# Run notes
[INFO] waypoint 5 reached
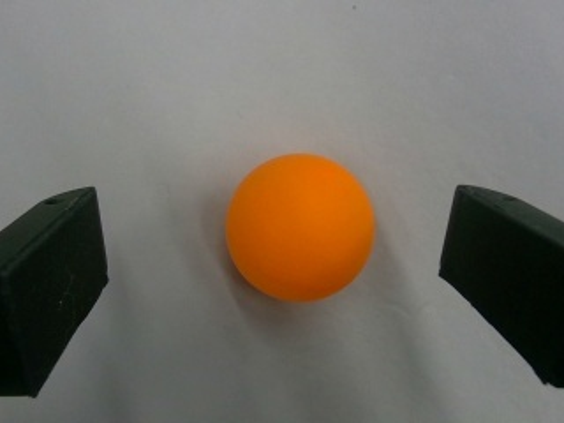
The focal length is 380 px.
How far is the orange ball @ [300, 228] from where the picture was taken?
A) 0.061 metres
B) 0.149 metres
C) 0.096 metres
C

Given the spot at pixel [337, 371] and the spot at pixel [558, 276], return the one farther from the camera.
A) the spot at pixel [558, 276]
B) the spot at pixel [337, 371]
B

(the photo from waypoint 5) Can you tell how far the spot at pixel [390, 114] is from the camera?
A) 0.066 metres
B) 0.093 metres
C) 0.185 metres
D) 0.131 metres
D

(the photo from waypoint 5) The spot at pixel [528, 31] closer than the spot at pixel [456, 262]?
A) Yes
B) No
B

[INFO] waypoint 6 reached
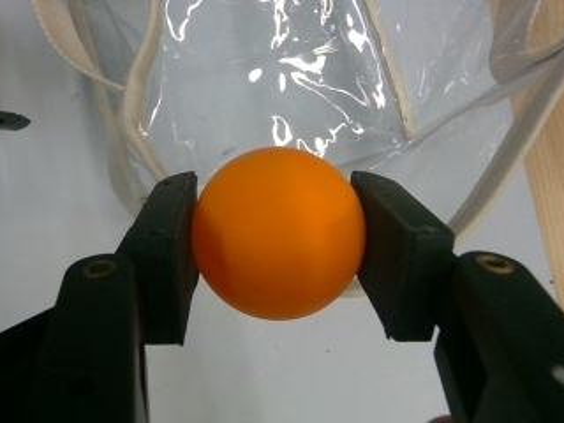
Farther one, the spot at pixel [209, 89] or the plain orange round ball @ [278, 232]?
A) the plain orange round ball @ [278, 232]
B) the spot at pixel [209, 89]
B

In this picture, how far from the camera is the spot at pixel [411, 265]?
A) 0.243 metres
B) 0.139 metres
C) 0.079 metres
C

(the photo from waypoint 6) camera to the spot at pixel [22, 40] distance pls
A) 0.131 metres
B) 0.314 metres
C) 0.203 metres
B

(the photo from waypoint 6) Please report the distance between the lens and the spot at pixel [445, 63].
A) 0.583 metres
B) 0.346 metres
B

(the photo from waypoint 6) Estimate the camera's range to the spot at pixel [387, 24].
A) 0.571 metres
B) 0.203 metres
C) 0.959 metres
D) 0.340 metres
D

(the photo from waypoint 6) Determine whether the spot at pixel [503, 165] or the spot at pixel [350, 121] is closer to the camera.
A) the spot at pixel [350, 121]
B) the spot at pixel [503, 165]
B

